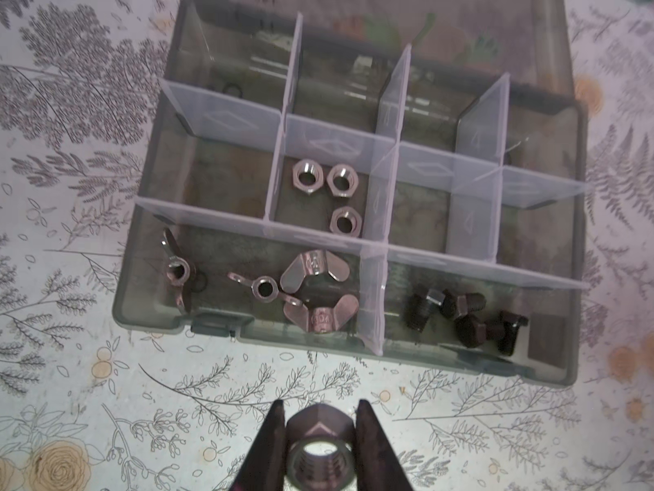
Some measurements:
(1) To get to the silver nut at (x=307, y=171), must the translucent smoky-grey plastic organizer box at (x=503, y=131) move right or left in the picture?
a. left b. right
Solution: a
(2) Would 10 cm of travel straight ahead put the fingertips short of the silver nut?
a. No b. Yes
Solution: b
